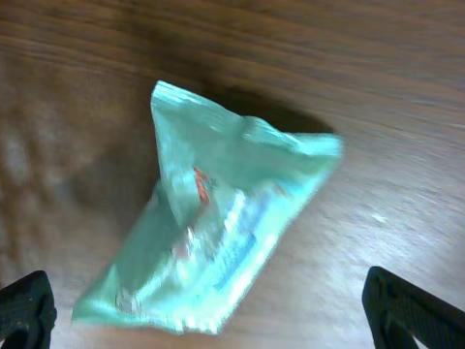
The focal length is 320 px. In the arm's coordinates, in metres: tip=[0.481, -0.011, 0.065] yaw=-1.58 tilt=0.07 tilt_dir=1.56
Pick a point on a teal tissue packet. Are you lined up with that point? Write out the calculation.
Teal tissue packet: at (244, 171)
Where the gripper would land: (213, 230)
Error right in the picture ≈ 0.011 m
Error up in the picture ≈ 0.021 m
Picture right, in the arm's axes = (cos(yaw), sin(yaw)) = (cos(-1.58), sin(-1.58)) = (-0.009, -1.000)
Picture up, in the arm's axes = (-sin(yaw), cos(yaw)) = (1.000, -0.009)
Move = error right · picture right + error up · picture up = 0.011 · (-0.009, -1.000) + 0.021 · (1.000, -0.009) = (0.021, -0.011) m
New position = tip + move = (0.481, -0.011) + (0.021, -0.011) = (0.502, -0.022) m
Length of the move = √(0.021² + (-0.011)²) = 0.024 m
Lined up (within 0.02 m)? 0.024 ≥ 0.02, so no
